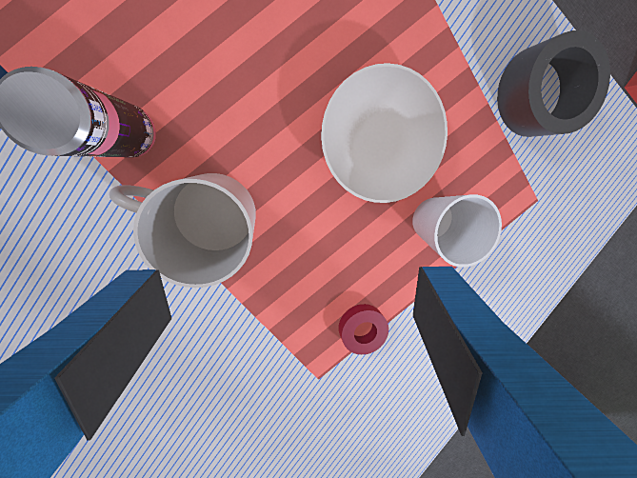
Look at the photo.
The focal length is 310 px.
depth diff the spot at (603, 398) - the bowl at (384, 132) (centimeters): 137.7
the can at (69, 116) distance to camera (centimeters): 19.5
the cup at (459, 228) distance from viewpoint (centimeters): 39.0
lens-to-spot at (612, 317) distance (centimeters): 159.7
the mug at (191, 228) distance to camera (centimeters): 35.0
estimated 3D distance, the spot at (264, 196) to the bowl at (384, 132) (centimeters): 16.1
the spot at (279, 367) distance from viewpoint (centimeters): 41.8
